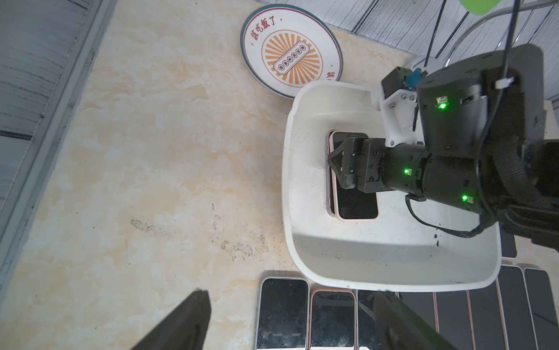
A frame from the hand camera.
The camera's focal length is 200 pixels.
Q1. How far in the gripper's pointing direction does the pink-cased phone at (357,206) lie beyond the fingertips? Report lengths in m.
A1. 0.221 metres

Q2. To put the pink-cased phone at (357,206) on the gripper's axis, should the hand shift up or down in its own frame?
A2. down

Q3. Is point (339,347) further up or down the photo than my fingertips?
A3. down

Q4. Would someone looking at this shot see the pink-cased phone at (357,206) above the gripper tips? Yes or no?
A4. yes

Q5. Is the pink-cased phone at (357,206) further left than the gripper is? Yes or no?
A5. no

